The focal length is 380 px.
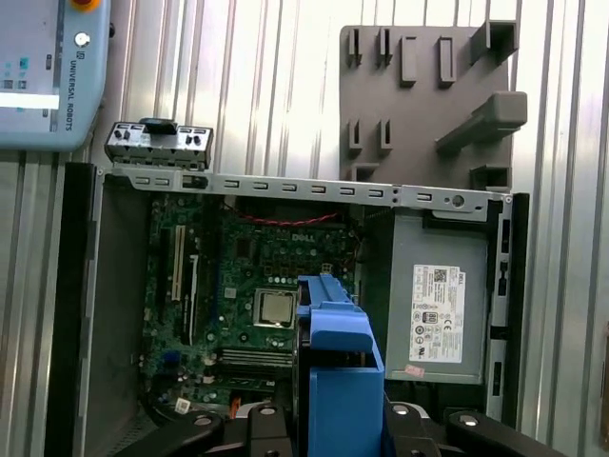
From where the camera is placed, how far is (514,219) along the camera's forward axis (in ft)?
0.966

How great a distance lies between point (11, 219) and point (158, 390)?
27.8 cm

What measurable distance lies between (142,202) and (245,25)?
0.252 metres

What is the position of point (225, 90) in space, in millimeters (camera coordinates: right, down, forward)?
(-97, -175, 462)

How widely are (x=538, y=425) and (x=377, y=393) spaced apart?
483 millimetres

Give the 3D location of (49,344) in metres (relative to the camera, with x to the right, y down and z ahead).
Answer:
(-0.313, 0.136, 0.456)

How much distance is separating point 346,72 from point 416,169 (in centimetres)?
14.6

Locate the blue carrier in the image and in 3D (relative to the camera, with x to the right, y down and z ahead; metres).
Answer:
(333, 372), at (0.008, 0.040, 0.107)

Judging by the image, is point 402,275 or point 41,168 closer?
point 402,275

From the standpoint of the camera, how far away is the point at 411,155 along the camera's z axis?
0.456 m

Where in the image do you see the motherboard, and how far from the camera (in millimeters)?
(248, 296), 440 millimeters

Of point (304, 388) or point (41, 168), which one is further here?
point (41, 168)

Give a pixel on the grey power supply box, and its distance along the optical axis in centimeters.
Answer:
(438,315), 30.2 centimeters

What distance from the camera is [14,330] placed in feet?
1.495

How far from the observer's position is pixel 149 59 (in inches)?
18.12

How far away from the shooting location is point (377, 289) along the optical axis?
0.356 metres

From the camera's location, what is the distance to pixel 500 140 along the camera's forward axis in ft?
1.507

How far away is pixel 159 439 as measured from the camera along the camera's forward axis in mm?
93

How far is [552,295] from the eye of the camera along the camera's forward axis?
1.521 feet
